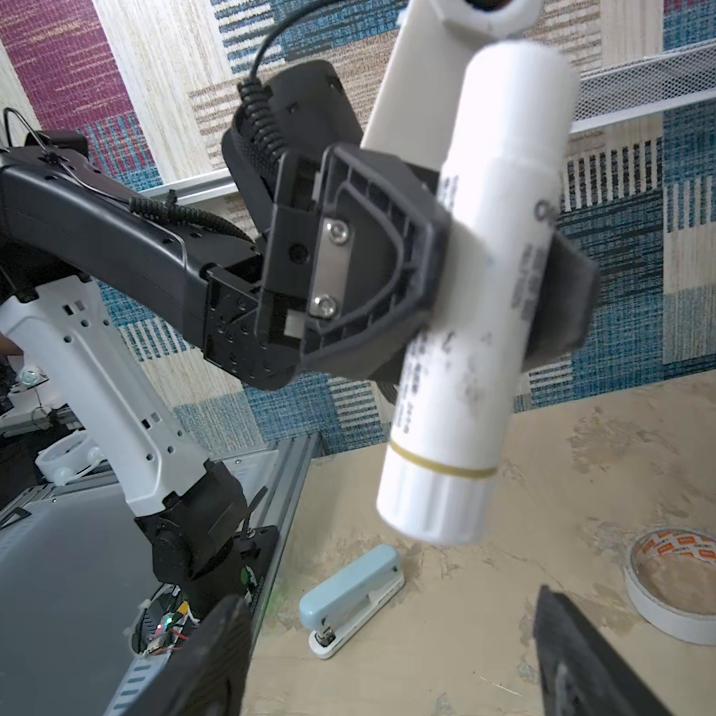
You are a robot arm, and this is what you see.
Check whether the glue stick at column 480, row 291 sits less than 10 cm away from the jaw tips.
Yes

In this picture, the tape roll at column 690, row 597 is left of the gripper or right? Tell me briefly.
Right, I think.

